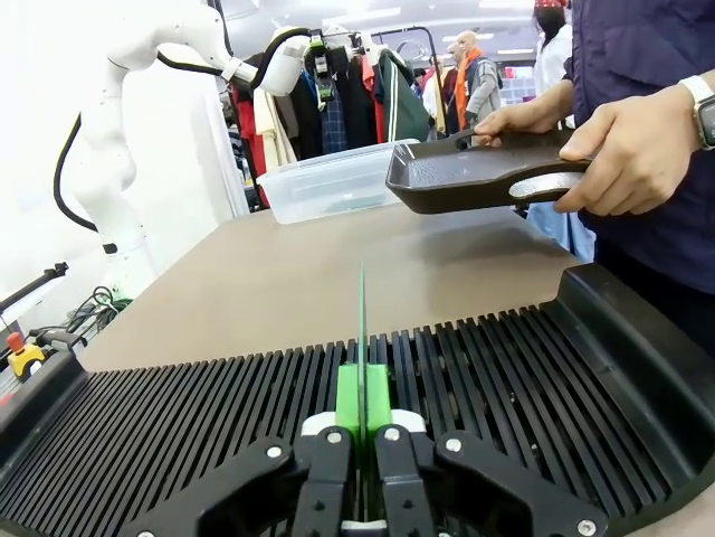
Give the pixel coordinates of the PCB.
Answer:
[361, 336]

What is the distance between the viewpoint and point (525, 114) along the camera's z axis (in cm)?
52.0

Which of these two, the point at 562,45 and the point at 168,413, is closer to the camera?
the point at 168,413

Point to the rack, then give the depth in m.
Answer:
[503,380], 0.218 m

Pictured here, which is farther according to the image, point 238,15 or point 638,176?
point 238,15

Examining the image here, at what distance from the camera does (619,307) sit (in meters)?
0.20

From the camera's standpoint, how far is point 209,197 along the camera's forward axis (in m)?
1.93

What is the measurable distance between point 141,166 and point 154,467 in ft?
6.67

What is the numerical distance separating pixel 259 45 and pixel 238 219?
5222mm

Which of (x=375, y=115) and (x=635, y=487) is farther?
(x=375, y=115)

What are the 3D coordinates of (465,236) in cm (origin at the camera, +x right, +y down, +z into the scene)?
(13.9, -5.3, 51.1)

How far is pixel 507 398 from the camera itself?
0.646 feet

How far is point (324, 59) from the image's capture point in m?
0.72

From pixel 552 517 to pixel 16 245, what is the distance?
1.59 metres

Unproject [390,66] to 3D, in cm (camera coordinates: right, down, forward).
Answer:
(15.4, -101.5, 176.0)

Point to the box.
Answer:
[335,179]

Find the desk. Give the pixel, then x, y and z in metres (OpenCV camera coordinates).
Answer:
[278,280], at (-0.102, 0.004, 0.506)

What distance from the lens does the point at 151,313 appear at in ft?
1.61

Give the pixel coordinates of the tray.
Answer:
(479, 173)

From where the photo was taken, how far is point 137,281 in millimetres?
896

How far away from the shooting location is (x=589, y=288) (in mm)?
230

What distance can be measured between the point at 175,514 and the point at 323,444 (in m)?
0.05
